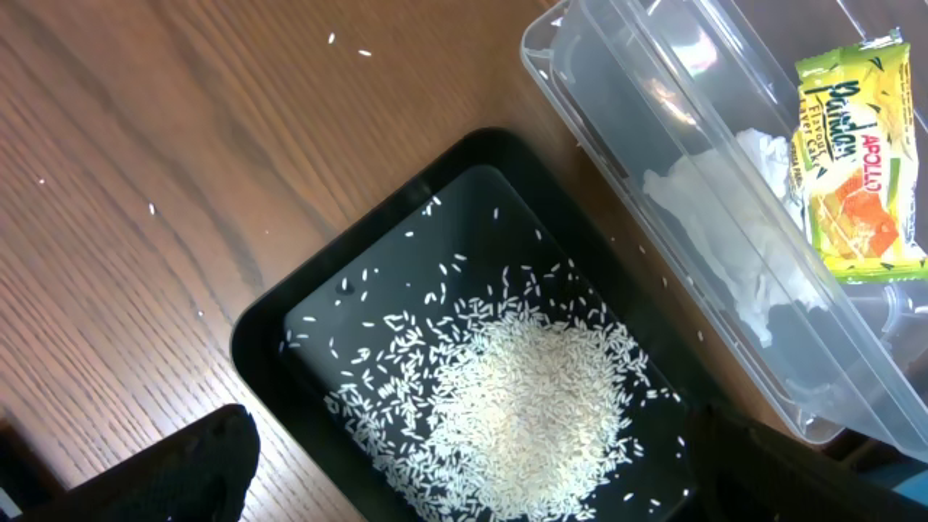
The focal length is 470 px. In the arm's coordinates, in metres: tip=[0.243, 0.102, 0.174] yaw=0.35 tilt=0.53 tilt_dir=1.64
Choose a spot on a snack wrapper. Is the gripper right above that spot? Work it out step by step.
Snack wrapper: at (856, 158)
Where the gripper would land: (415, 335)
Offset right in the picture ~ 0.237 m
Offset up in the picture ~ 0.101 m
Picture right, in the arm's axes = (cos(yaw), sin(yaw)) = (cos(0.35), sin(0.35)) = (0.939, 0.343)
Picture up, in the arm's axes = (-sin(yaw), cos(yaw)) = (-0.343, 0.939)
Move = offset right * picture right + offset up * picture up = 0.237 * (0.939, 0.343) + 0.101 * (-0.343, 0.939) = (0.188, 0.176) m
Goal = tip + move = (0.243, 0.102) + (0.188, 0.176) = (0.431, 0.278) m
Length of the move = sqrt(0.188**2 + 0.176**2) = 0.258 m
Lined up (within 0.02 m)? 0.258 >= 0.02, so no
